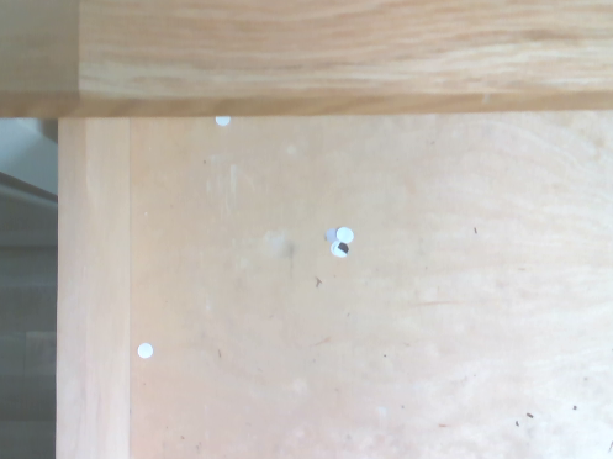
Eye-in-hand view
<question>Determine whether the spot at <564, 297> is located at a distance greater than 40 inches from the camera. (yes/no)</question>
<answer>No</answer>
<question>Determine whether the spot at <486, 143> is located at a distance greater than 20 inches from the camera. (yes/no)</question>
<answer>No</answer>
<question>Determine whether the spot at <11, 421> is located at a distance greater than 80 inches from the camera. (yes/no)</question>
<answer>No</answer>
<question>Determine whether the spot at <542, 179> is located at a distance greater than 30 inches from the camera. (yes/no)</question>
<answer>No</answer>
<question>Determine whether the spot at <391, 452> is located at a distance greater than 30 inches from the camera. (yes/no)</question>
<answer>No</answer>
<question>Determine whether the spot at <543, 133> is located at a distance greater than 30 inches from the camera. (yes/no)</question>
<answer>No</answer>
